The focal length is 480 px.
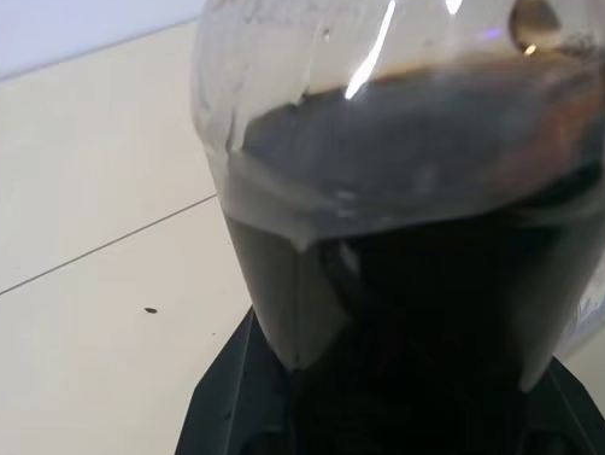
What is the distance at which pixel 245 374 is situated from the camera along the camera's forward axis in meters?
0.068

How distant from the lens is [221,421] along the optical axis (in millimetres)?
63

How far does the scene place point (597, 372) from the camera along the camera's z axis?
0.429 feet

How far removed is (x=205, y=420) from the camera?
0.063m

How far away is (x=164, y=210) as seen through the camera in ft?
0.817

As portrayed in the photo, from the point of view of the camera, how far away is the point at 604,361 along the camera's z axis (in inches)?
5.24

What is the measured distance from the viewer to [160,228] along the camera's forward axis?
0.776 ft
